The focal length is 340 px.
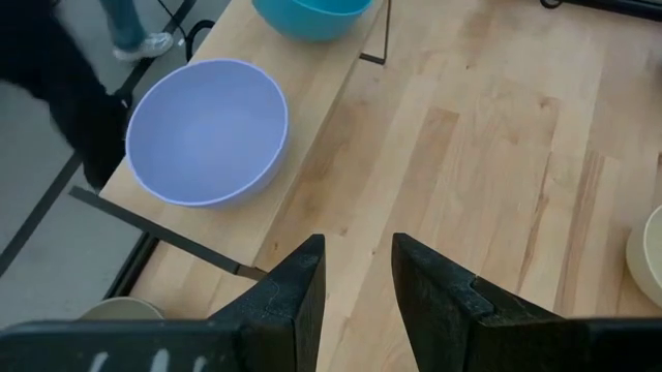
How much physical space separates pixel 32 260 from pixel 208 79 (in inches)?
63.89

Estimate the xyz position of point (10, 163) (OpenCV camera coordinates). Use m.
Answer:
(-1.527, -0.121, 1.567)

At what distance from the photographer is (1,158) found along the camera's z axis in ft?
5.184

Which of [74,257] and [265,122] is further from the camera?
[74,257]

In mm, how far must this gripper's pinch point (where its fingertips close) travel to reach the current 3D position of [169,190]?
241

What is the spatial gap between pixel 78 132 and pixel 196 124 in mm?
1613

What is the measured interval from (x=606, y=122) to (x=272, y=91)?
515 mm

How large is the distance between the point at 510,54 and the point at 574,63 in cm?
10.2

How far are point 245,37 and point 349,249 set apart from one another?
314mm

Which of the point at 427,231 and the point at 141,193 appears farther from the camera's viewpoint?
the point at 427,231

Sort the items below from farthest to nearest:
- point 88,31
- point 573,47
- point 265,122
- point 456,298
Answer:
point 88,31, point 573,47, point 265,122, point 456,298

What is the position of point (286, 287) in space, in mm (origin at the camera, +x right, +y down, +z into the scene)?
(-10, 20, 67)

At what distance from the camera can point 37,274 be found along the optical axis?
4.534 ft

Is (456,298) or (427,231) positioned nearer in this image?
(456,298)

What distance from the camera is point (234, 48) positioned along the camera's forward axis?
1.390ft

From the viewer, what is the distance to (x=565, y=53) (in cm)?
55.6

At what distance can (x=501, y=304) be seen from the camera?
0.202ft

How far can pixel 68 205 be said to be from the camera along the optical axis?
1476 millimetres

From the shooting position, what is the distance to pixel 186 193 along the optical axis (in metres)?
0.303

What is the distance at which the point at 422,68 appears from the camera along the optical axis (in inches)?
22.36

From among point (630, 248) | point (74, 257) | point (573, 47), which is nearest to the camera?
point (630, 248)

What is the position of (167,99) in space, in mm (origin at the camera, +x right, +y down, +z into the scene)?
(-163, -88, 326)

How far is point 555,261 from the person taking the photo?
446mm

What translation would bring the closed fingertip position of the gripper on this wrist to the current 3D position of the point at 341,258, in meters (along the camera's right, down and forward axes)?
(0.001, 0.078, 0.361)

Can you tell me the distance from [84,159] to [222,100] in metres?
1.575

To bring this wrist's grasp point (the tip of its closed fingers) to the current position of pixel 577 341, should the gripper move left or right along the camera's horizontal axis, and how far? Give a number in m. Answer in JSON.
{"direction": "right", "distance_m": 0.018}

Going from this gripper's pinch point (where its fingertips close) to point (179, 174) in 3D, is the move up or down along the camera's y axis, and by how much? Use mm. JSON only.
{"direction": "up", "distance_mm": 34}
